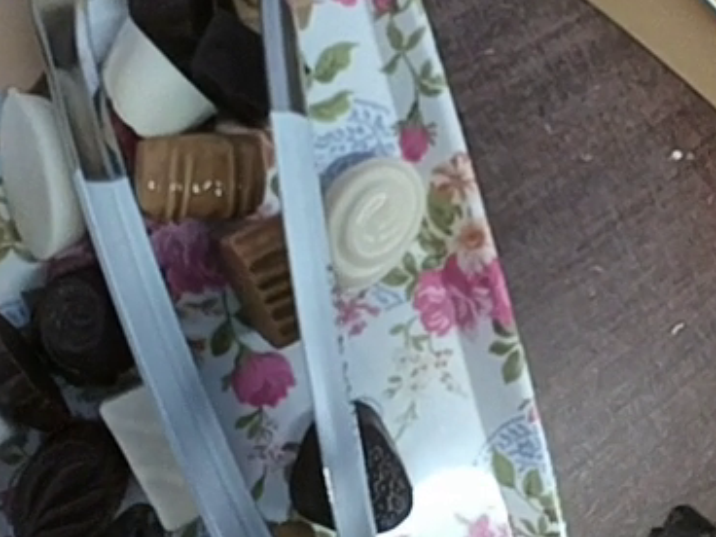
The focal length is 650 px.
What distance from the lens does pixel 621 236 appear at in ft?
0.654

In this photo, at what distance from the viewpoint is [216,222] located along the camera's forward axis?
0.163 meters

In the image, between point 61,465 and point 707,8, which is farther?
point 707,8

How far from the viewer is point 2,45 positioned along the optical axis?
0.143 m

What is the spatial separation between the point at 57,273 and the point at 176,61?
0.060m

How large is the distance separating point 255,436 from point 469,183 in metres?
0.085

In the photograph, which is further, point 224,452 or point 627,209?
point 627,209

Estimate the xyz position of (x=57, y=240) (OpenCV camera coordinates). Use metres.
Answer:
(-0.067, -0.005, 0.136)

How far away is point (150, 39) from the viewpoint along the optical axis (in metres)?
0.148

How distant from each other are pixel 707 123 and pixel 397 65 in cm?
12.5

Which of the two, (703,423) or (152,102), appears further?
(703,423)

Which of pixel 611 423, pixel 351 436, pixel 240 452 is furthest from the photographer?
pixel 611 423

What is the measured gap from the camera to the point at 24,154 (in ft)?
0.455

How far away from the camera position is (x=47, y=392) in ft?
0.451

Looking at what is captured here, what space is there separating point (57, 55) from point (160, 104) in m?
0.027

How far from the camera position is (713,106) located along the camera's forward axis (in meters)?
0.216

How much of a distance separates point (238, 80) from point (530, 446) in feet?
0.389

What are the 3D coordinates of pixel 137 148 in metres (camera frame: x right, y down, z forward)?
(-0.053, -0.028, 0.148)

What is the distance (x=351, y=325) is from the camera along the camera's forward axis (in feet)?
0.560

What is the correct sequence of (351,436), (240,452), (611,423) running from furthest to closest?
(611,423) → (240,452) → (351,436)

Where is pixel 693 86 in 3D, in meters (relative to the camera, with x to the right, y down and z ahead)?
(0.124, -0.066, 0.214)

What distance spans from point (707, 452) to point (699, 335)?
0.042m

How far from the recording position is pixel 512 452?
0.562ft
